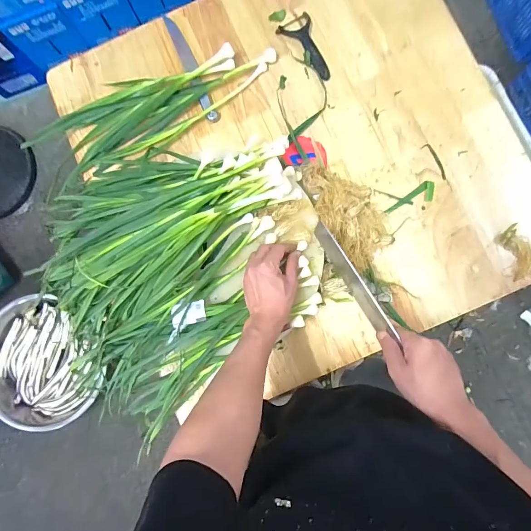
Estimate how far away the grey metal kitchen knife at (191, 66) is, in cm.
66.7
